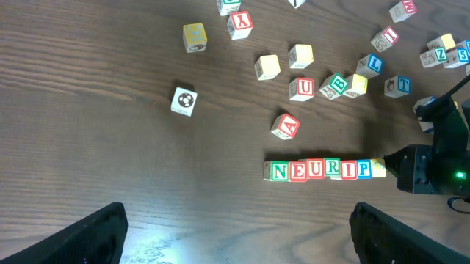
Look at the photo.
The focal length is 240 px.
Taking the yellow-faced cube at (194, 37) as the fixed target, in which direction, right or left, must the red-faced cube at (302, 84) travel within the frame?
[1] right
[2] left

2

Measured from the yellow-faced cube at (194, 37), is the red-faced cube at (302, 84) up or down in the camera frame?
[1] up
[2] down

2

